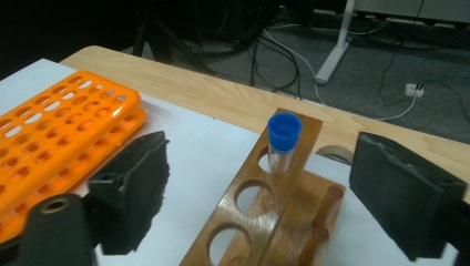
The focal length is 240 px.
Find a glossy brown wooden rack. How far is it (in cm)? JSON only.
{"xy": [306, 207], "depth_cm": 20.2}
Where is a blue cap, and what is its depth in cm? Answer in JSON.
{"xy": [284, 124], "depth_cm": 12.1}
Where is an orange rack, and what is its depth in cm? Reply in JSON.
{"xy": [68, 126], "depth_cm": 25.0}
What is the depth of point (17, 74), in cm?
42.8
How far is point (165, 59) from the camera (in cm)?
154.7
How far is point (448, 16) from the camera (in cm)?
113.7
